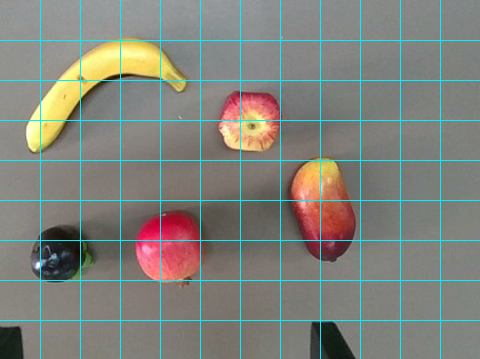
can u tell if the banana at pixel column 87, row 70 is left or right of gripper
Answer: left
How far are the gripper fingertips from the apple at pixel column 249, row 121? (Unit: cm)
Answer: 35.5 cm
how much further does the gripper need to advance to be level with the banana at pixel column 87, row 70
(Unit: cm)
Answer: 35.6 cm
